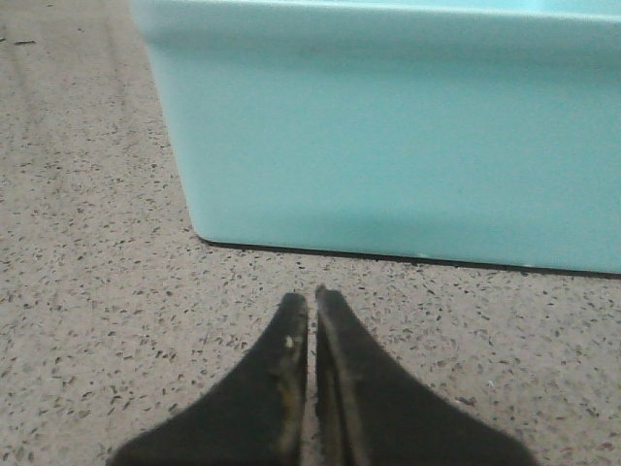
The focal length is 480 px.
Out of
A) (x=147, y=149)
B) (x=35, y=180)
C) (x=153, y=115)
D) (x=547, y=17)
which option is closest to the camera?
(x=547, y=17)

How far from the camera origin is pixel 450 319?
0.591 feet

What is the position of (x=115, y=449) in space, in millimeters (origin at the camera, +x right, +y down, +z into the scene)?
(-56, 67, 138)

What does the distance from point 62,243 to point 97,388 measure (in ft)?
0.27

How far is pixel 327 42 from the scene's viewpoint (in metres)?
0.15

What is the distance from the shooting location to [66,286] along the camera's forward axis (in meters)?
0.19

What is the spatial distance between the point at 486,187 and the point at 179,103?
11.5 centimetres

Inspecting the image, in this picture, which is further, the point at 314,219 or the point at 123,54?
the point at 123,54

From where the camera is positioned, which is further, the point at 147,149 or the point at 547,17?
the point at 147,149

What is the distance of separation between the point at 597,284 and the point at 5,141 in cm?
32.2

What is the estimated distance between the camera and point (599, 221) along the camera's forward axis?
18.1 centimetres

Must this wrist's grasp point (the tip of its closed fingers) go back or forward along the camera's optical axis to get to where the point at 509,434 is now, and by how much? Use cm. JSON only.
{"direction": "forward", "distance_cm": 2.8}

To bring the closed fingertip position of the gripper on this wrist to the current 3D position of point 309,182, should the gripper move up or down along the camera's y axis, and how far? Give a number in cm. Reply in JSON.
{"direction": "up", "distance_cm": 4.5}

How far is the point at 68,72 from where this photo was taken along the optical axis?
15.27 inches

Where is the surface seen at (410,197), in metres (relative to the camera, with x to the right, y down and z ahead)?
(0.038, -0.006, 0.182)

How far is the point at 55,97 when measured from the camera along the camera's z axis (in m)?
0.34

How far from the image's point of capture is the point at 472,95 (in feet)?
0.51

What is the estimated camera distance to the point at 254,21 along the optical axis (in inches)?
5.83

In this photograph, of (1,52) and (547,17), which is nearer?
(547,17)

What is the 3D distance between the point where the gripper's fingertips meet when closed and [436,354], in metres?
0.07

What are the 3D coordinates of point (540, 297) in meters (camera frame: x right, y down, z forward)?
(0.091, 0.033, 0.191)

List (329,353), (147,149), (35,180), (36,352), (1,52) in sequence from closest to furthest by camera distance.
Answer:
(329,353) < (36,352) < (35,180) < (147,149) < (1,52)

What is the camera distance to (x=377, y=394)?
6.8cm

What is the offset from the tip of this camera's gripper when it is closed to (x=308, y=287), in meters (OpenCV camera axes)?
(-0.001, -0.003, 0.076)

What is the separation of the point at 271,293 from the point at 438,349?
0.07 m

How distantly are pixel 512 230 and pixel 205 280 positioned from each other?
123 millimetres

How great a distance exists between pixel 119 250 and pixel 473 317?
5.83 inches
